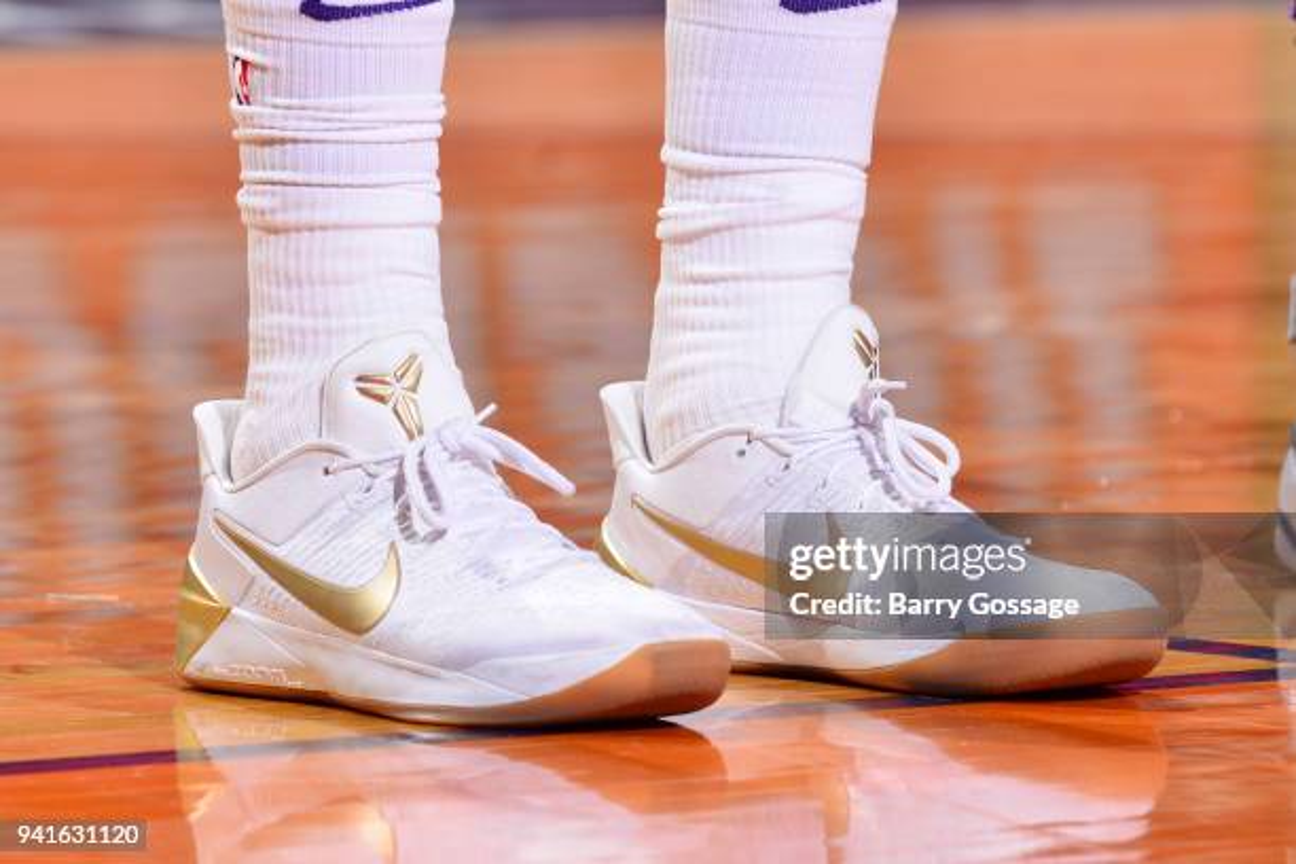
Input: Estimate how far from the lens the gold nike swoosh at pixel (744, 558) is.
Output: 256 cm
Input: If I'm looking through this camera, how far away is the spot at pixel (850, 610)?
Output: 251 cm
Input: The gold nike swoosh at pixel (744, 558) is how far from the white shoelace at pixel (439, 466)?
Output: 18 cm
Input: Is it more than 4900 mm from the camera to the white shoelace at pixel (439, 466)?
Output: nope
